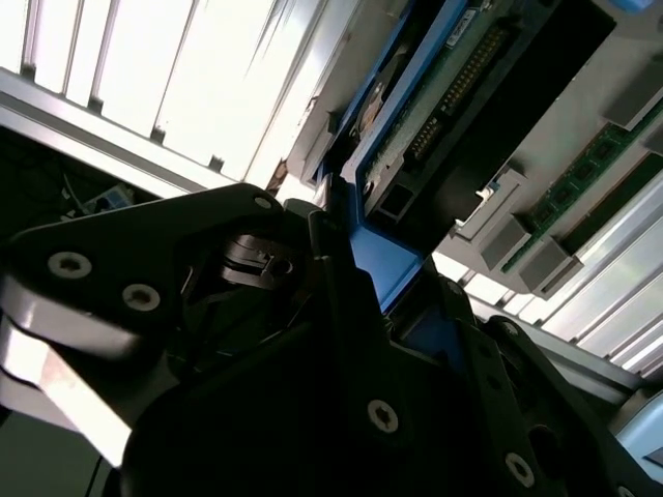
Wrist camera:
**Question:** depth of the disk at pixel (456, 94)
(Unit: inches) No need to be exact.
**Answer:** Roughly 4 inches from the viewpoint.

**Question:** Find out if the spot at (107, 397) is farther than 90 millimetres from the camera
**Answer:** No.

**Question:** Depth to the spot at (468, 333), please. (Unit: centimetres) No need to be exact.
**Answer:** Approximately 10 centimetres.

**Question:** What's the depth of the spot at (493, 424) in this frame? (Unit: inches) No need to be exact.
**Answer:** Approximately 3 inches.

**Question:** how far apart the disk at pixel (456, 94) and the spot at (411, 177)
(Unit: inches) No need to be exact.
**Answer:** Straight line: 1 inch.

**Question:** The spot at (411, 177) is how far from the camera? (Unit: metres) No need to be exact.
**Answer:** About 0.12 metres.

